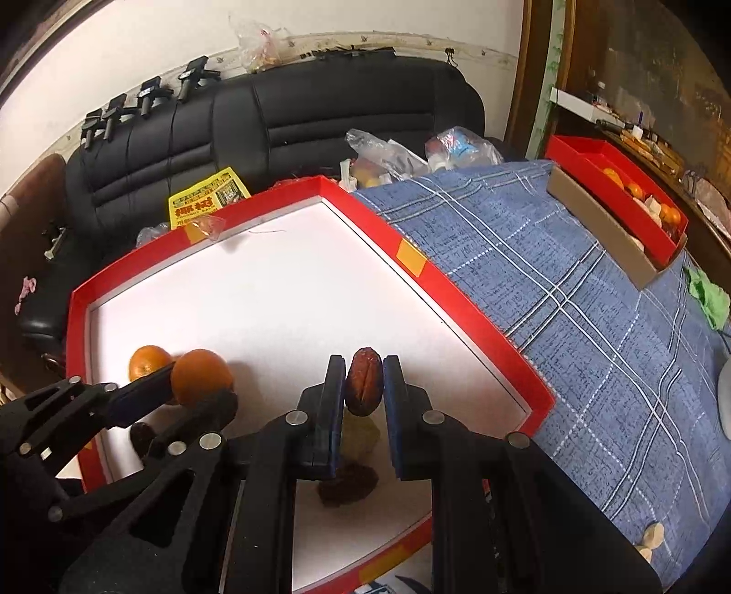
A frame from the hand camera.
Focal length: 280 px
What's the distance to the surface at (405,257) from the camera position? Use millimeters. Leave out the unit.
197
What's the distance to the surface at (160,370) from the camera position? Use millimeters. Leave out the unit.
114
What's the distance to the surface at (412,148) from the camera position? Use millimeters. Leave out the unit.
904
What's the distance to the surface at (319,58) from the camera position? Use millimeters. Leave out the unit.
781
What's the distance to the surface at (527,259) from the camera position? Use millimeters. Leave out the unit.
229
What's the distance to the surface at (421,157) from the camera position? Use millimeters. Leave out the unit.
899
